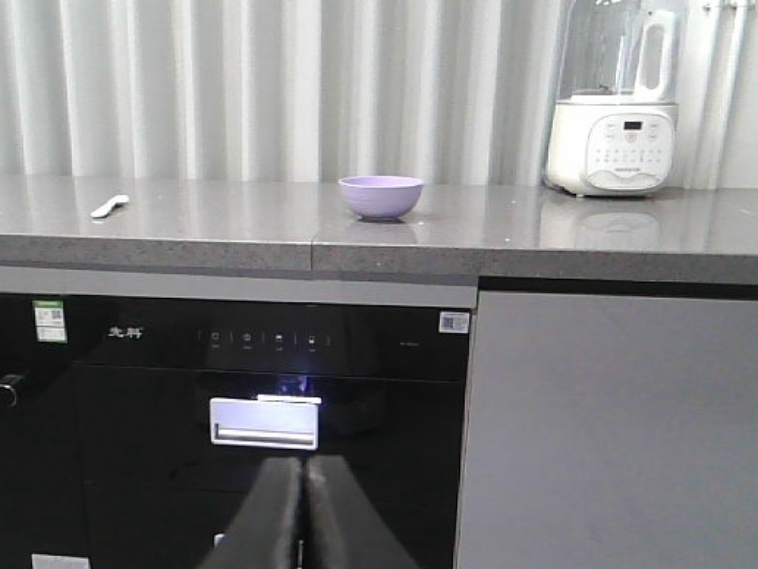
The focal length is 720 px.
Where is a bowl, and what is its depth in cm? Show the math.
Pixel: (373, 197)
Edge pixels: (343, 197), (418, 197)
Size in the image = 418 - 343 = 75 px
Physical size ≈ 11.4 cm
Depth = focal length × physical size / size in the image = 720 × 11.4 / 75 = 109.4 cm
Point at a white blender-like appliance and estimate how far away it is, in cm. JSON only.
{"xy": [610, 147], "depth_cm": 128.5}
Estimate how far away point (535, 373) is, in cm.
100.3
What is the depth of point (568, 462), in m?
1.041
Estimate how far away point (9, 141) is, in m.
1.705
